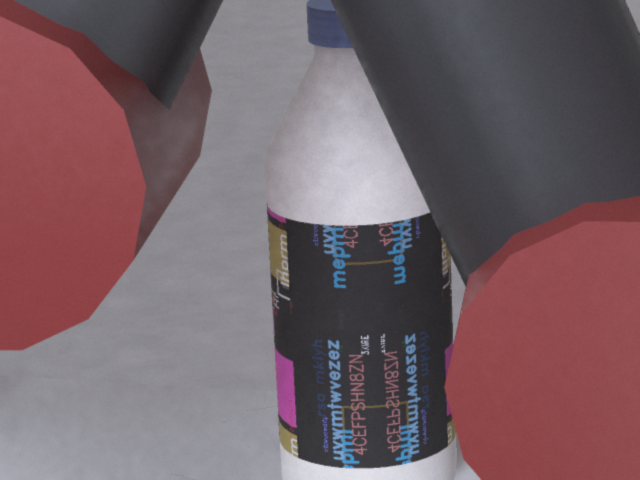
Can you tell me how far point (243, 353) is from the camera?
300.8 centimetres

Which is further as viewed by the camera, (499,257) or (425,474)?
(425,474)

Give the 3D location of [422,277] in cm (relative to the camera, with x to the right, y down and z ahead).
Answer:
(3.6, 1.3, 83.5)

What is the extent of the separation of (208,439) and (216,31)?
12.829ft

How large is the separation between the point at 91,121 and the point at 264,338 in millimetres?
2404

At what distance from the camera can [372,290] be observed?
32.59 inches

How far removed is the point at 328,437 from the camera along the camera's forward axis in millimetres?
848

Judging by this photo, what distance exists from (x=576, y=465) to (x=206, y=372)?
228.8 cm

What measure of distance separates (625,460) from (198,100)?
178 millimetres

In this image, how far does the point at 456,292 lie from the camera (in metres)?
3.195

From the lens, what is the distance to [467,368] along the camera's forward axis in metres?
0.669

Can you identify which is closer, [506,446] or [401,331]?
[506,446]

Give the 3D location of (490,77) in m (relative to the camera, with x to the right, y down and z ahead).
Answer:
(0.047, -0.045, 0.659)

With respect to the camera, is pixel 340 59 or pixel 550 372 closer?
pixel 550 372

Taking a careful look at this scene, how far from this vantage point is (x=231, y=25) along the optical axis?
4.843m

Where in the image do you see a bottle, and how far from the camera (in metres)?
(354, 284), 0.827 metres

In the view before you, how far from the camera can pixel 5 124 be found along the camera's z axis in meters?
0.661

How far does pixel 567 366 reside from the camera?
66.5cm
